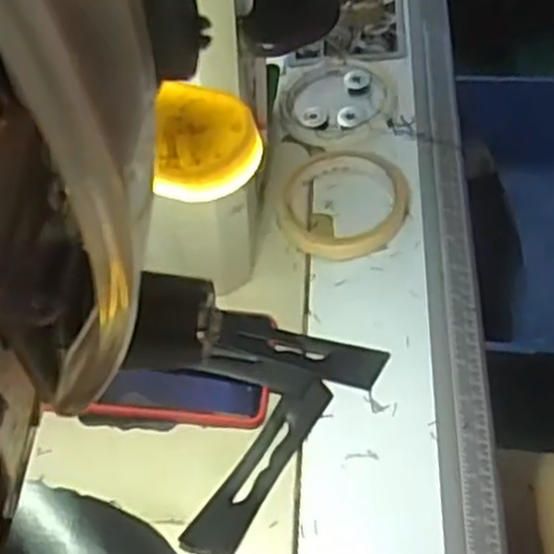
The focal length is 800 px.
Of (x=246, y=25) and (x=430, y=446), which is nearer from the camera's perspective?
(x=246, y=25)

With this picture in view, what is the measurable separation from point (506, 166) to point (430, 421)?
108.3cm

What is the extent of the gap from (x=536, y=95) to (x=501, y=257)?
33.7 cm

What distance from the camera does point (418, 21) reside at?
0.698m

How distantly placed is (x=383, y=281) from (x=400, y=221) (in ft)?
0.165

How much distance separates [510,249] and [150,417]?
1.049m

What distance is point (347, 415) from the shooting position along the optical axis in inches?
19.02

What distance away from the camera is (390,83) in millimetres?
639

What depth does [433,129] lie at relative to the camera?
0.621 meters

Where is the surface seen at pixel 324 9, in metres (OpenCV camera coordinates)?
(0.024, -0.131, 0.393)

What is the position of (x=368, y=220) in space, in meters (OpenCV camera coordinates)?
(0.065, -0.040, 0.564)

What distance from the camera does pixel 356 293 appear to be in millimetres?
534

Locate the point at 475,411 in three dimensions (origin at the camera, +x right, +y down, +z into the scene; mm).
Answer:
(123, 83, 487)

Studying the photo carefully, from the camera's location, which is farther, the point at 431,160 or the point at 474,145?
the point at 474,145

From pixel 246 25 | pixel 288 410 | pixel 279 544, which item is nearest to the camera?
pixel 246 25

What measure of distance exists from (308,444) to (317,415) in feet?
0.066

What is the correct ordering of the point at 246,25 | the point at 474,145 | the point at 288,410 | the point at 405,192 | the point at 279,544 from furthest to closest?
the point at 474,145
the point at 405,192
the point at 288,410
the point at 279,544
the point at 246,25

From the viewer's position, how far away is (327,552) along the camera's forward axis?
0.437 m

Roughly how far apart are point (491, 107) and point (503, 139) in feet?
0.216

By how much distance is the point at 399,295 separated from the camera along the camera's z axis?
52.9cm

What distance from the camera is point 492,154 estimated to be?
4.798 feet

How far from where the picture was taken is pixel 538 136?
1.475 metres

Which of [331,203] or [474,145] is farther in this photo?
[474,145]
